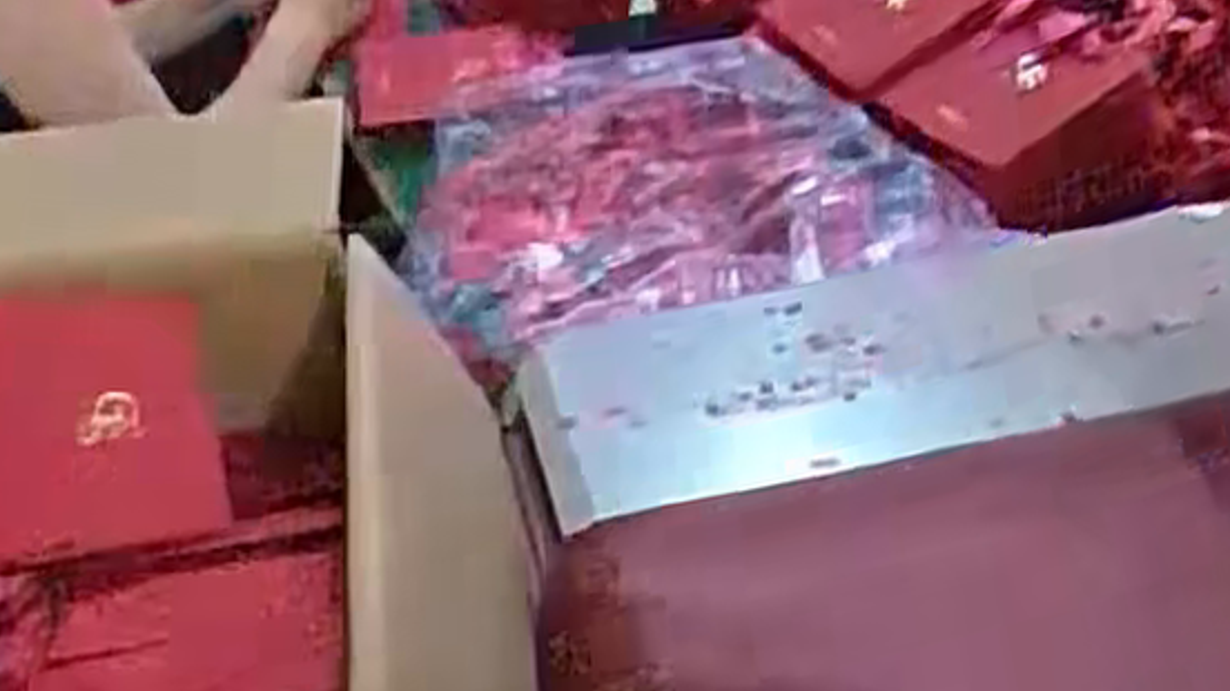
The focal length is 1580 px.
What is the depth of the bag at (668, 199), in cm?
106.5
